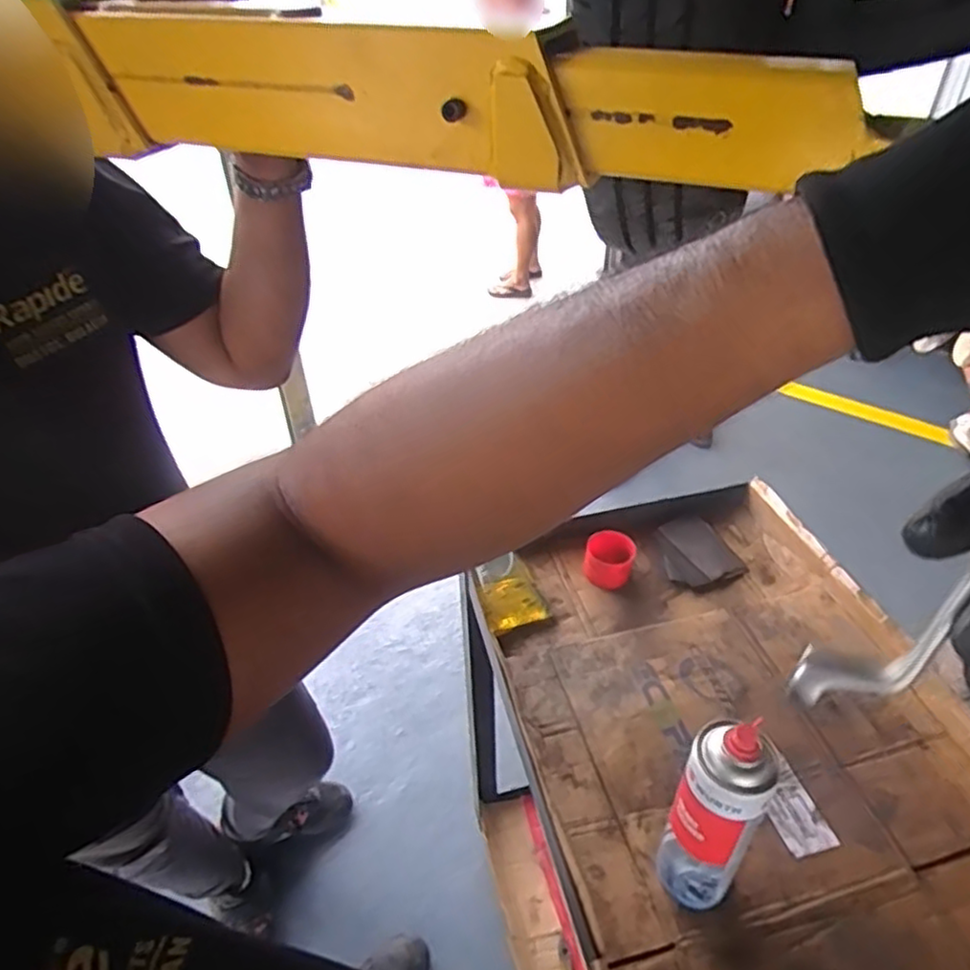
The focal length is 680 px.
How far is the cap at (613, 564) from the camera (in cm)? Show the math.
Endpoints: (609, 529), (609, 591)
True span ≈ 8.5 cm
Apparent span = 591 − 529 = 62 px
Depth = focal length × true span ÷ apparent span = 680 × 8.5 ÷ 62 = 93.2 cm
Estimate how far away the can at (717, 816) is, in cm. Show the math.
Endpoints: (754, 720), (689, 910)
True span ≈ 16.7 cm
Apparent span = √((754 − 689)² + (910 − 720)²) = 201 px
Depth = focal length × true span ÷ apparent span = 680 × 16.7 ÷ 201 = 56.5 cm
